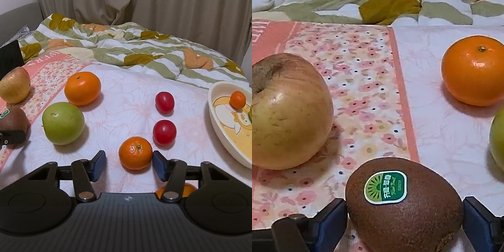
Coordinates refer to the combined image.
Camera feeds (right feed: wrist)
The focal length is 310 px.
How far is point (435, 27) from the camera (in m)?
0.32
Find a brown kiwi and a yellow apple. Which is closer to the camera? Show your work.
Brown kiwi: pixel (405, 217), depth: about 13.1 cm
Yellow apple: pixel (277, 111), depth: about 15.7 cm
Depths: 13.1 < 15.7
Closer to the camera: brown kiwi
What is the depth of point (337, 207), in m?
0.13
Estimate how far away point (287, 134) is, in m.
0.16
